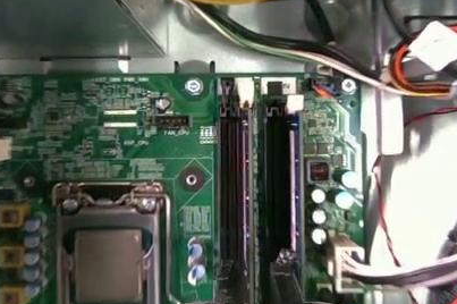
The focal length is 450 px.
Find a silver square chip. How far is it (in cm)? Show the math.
Location: (108, 256)
Endpoints: (74, 267), (142, 267)
Size in pixels = 142 - 74 = 68 px
True size ≈ 3.1 cm
Distance = focal length · true size / size in pixels = 450 · 3.1 / 68 = 20.5 cm
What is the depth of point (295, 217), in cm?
19.4
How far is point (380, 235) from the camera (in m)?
0.221
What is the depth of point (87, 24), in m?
0.140
